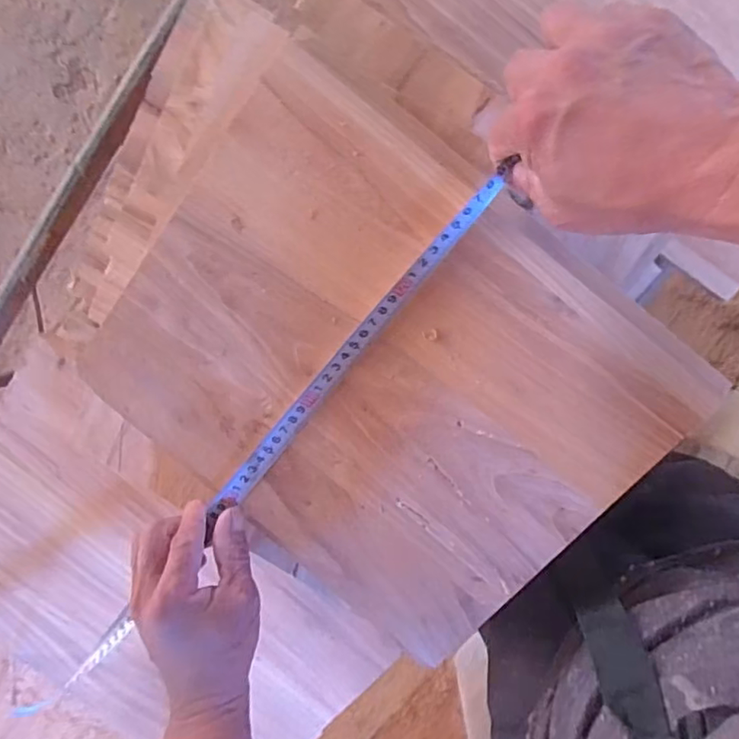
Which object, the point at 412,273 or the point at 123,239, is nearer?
the point at 412,273

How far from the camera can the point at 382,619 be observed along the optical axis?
1.406 ft

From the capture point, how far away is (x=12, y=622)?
0.585m

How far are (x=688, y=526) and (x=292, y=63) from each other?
54.2 cm

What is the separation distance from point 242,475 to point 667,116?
13.21 inches

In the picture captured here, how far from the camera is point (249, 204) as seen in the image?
36.5cm

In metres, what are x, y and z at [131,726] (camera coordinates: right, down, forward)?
(-0.294, 0.440, 0.721)

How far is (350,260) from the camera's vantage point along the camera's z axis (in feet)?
1.182

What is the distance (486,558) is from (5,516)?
450mm

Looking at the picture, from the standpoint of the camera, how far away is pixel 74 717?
751 millimetres

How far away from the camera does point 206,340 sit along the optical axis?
15.55 inches

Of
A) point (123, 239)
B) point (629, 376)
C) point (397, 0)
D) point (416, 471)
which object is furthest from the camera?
point (123, 239)

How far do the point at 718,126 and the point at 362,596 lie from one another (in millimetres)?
366

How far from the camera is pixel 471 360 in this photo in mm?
361

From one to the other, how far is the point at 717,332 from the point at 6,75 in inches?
61.49

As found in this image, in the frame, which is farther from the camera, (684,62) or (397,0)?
(397,0)

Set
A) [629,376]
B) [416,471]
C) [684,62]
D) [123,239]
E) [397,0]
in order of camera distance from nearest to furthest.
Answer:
1. [684,62]
2. [629,376]
3. [416,471]
4. [397,0]
5. [123,239]

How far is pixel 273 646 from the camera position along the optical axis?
1.697 ft

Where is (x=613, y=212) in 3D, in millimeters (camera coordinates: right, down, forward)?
(109, -70, 248)

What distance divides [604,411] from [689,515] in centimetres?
30.4

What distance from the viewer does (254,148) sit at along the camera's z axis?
13.97 inches

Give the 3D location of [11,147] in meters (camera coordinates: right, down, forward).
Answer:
(-0.751, -0.468, 1.186)

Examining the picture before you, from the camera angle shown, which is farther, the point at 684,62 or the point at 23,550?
the point at 23,550
